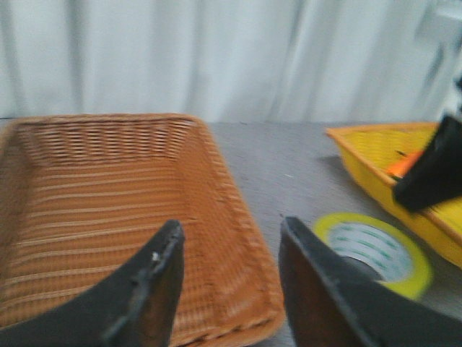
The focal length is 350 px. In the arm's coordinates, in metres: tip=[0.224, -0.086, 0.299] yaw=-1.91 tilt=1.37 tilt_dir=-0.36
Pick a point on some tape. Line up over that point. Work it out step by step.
Tape: at (362, 238)
Going straight down, the gripper lands: below the picture
Error right in the picture ≈ 0.172 m
Error up in the picture ≈ 0.202 m
Picture right, in the arm's axes = (cos(yaw), sin(yaw)) = (cos(-1.91), sin(-1.91)) = (-0.333, -0.943)
Picture up, in the arm's axes = (-sin(yaw), cos(yaw)) = (0.943, -0.333)
Move = error right * picture right + error up * picture up = 0.172 * (-0.333, -0.943) + 0.202 * (0.943, -0.333) = (0.133, -0.229) m
Goal = tip + move = (0.224, -0.086) + (0.133, -0.229) = (0.357, -0.315) m
Distance to move = sqrt(0.133^2 + (-0.229)^2) = 0.265 m
Lined up already (within 0.02 m)? 0.265 >= 0.02, so no
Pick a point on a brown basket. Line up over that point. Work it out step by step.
Brown basket: at (92, 183)
Going straight down, the gripper lands: below the picture
Error right in the picture ≈ -0.137 m
Error up in the picture ≈ 0.267 m
Picture right, in the arm's axes = (cos(yaw), sin(yaw)) = (cos(-1.91), sin(-1.91)) = (-0.333, -0.943)
Picture up, in the arm's axes = (-sin(yaw), cos(yaw)) = (0.943, -0.333)
Move = error right * picture right + error up * picture up = -0.137 * (-0.333, -0.943) + 0.267 * (0.943, -0.333) = (0.297, 0.040) m
Goal = tip + move = (0.224, -0.086) + (0.297, 0.040) = (0.521, -0.046) m
Distance to move = sqrt(0.297^2 + 0.040^2) = 0.300 m
Lined up already (within 0.02 m)? 0.300 >= 0.02, so no
